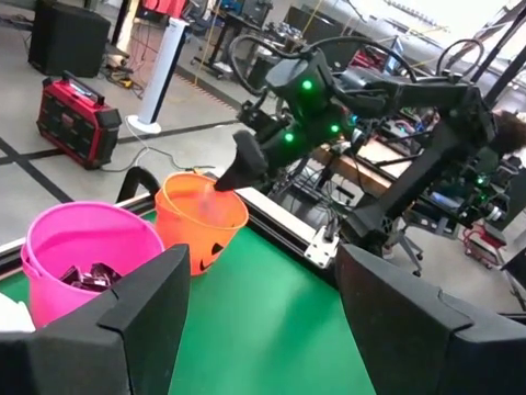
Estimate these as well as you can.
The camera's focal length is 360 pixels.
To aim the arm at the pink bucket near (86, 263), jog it 20.7 centimetres left and 18.0 centimetres down.
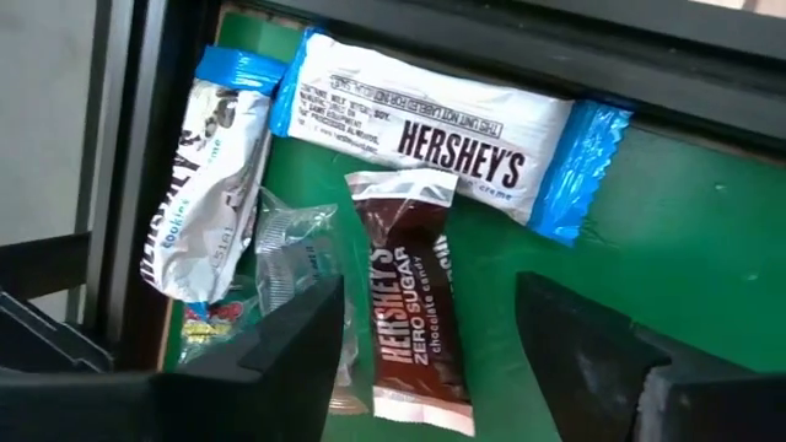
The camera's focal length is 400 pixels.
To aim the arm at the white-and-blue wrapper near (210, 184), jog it 7.0 centimetres left and 2.3 centimetres up.
